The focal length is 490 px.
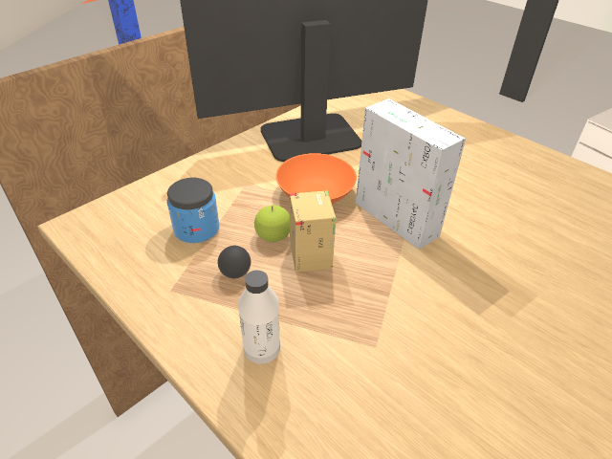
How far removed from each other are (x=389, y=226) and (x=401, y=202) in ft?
0.236

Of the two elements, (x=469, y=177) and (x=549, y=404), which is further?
(x=469, y=177)

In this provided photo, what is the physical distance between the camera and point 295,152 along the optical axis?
1.127 m

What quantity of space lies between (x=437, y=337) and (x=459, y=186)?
413 millimetres

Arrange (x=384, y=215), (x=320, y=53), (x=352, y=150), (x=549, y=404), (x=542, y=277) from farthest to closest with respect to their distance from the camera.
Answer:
(x=352, y=150)
(x=320, y=53)
(x=384, y=215)
(x=542, y=277)
(x=549, y=404)

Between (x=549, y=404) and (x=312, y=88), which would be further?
(x=312, y=88)

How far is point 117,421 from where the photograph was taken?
1559 millimetres

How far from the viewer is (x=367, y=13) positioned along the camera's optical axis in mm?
1035

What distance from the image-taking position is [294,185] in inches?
40.70

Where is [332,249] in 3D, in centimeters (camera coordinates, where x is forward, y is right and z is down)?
(83.2, 4.5, 3.4)

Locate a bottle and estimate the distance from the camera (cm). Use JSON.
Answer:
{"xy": [259, 318], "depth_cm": 64.8}

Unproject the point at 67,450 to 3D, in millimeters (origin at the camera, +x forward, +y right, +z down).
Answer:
(1486, -730, 677)

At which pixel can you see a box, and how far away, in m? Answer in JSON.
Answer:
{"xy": [312, 230], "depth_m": 0.797}

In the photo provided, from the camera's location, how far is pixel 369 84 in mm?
1149

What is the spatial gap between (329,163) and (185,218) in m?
0.348

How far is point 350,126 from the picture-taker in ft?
4.001

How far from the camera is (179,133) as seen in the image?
1.195 m

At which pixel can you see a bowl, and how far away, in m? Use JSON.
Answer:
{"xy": [316, 175], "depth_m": 1.057}

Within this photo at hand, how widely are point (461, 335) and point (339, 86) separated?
0.638 m

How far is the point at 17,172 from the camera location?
3.149 ft

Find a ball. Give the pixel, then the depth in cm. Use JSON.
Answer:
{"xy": [234, 262], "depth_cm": 80.6}
